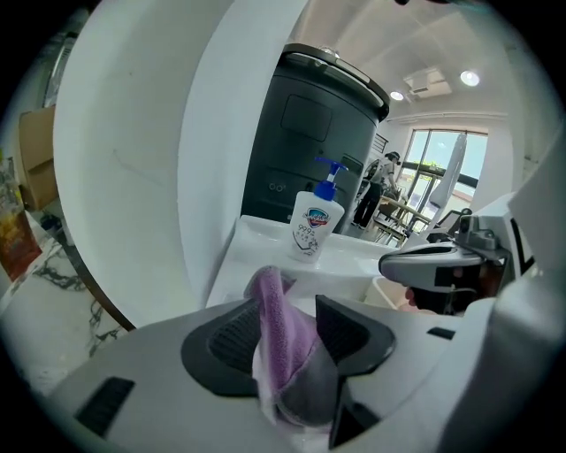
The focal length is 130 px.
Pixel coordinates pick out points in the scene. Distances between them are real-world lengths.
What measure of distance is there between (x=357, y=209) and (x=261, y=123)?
241.4 centimetres

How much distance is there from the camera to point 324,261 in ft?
0.812

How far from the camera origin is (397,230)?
118.6 cm

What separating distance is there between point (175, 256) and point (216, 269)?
99 mm

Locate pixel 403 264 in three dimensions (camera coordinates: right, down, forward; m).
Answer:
(0.112, 0.033, 0.100)

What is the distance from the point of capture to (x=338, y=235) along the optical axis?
31.6cm

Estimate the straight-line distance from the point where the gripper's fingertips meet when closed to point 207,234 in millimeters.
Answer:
95

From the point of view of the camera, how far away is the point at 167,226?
2.58 inches

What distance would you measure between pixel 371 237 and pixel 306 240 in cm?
146.4

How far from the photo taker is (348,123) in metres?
0.371

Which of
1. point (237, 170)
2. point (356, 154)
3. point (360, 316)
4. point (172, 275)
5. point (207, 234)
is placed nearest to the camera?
point (360, 316)

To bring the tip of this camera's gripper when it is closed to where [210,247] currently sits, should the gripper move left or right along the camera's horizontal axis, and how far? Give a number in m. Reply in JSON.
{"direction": "left", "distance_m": 0.088}

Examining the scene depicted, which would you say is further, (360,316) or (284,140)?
(284,140)

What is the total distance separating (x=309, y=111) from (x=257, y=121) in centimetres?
24.3

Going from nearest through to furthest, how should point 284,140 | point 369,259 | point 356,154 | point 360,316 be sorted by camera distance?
1. point 360,316
2. point 369,259
3. point 284,140
4. point 356,154

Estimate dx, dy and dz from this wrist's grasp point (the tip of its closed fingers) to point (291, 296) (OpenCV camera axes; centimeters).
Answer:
(0.2, 6.4, 10.9)

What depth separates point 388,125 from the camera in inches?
159.48

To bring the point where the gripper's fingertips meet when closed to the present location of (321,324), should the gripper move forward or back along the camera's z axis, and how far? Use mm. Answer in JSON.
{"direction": "back", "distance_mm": 18}

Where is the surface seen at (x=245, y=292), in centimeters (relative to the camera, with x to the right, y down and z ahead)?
(-4.0, 6.2, 12.3)

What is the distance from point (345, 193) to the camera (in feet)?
1.677

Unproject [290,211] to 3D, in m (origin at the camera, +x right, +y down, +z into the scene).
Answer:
(0.019, -0.071, 0.495)

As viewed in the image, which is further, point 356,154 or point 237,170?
point 356,154

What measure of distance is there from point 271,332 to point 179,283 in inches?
3.38

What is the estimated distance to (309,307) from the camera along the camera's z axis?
213 mm

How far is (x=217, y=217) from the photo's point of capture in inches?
5.37

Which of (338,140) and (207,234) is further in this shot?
(338,140)

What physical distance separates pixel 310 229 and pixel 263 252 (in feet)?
0.282
